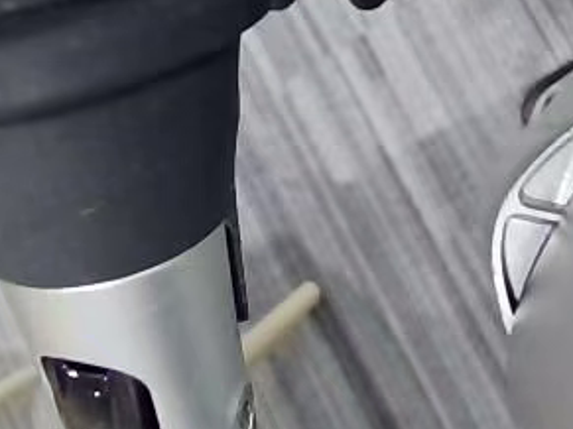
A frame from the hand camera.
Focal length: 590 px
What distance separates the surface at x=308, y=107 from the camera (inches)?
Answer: Roughly 25 in.
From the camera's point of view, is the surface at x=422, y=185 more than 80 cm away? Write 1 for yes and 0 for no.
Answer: 0
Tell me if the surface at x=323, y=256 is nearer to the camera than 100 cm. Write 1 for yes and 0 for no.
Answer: 1
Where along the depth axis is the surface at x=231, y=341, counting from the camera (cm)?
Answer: The depth is 9 cm.
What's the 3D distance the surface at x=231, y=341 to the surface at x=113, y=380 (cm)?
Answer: My estimate is 2 cm.
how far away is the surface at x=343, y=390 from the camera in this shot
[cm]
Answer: 66 cm, roughly.
